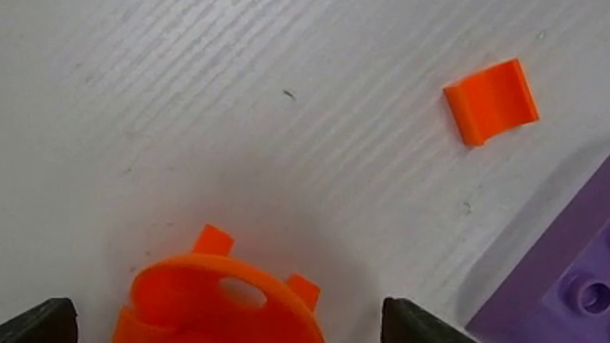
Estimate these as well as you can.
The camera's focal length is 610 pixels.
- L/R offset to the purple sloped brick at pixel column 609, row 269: 89 mm right
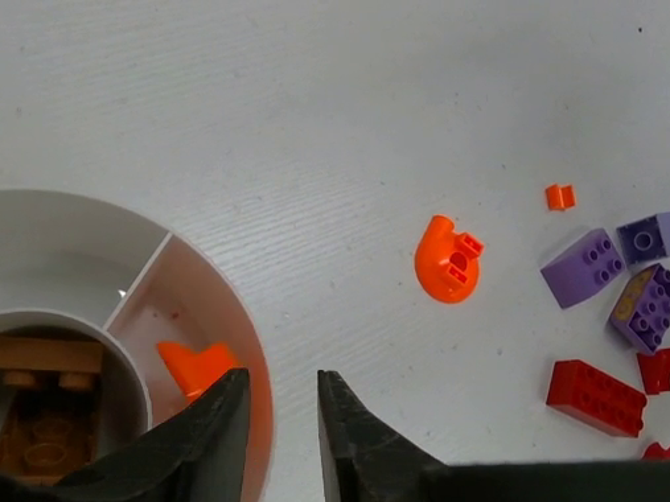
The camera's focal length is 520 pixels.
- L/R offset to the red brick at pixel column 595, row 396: 197 mm right
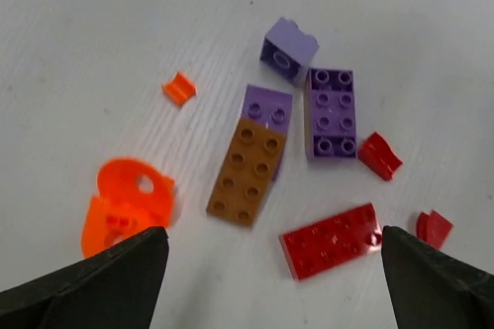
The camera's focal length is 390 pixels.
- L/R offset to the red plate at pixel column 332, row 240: 35 mm right
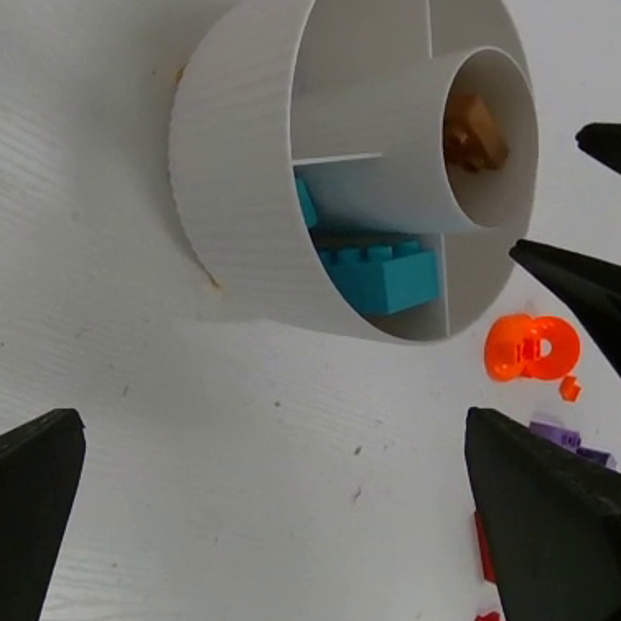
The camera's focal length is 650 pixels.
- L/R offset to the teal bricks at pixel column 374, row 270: 35 mm right
